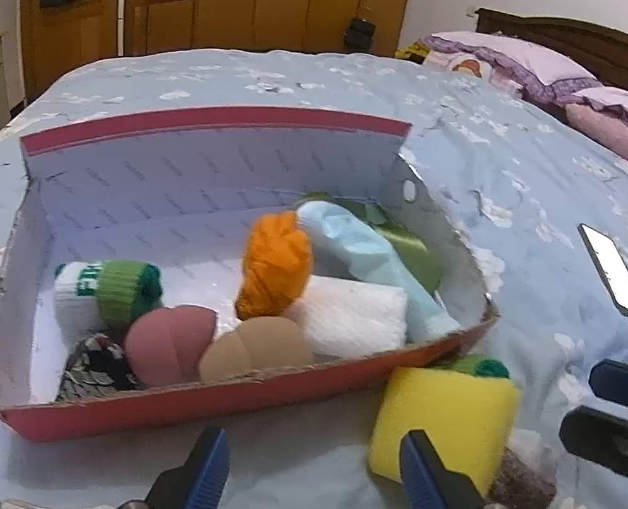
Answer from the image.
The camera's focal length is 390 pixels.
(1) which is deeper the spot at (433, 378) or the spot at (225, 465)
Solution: the spot at (433, 378)
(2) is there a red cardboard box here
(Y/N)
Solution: Y
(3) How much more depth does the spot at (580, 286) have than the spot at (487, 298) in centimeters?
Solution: ~12.4 centimeters
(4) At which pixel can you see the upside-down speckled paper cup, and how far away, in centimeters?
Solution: no upside-down speckled paper cup in this image
